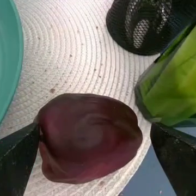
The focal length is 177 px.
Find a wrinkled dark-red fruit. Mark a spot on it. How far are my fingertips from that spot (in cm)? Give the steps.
Where the fingertips would meet: at (95, 129), depth: about 10.9 cm
Wrinkled dark-red fruit: at (89, 136), depth: about 9.9 cm
Ahead = object depth - fingertip depth = 9.9 - 10.9 = -1.0 cm
Right of the fingertips: about -0.4 cm
Down from the fingertips: about 0.3 cm
Distance = sqrt(ahead^2 + right^2 + down^2) = sqrt((-1.0)^2 + (-0.4)^2 + 0.3^2) = 1.1 cm
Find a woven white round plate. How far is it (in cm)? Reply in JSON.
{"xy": [66, 54], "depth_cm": 18.3}
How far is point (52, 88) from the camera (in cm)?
16.7
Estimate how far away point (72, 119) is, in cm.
10.3
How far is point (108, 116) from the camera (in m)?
0.106
